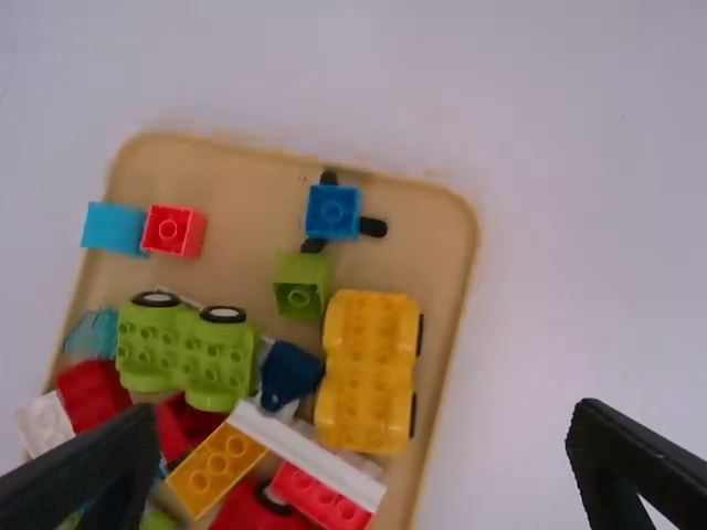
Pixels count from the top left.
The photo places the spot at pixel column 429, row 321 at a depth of 27.9 centimetres.
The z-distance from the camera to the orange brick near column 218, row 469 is 26.4 centimetres.
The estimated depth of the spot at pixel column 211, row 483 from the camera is 26.3 centimetres.
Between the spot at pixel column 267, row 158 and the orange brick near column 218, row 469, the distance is 20.9 centimetres.
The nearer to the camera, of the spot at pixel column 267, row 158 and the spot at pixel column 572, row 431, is the spot at pixel column 572, row 431.
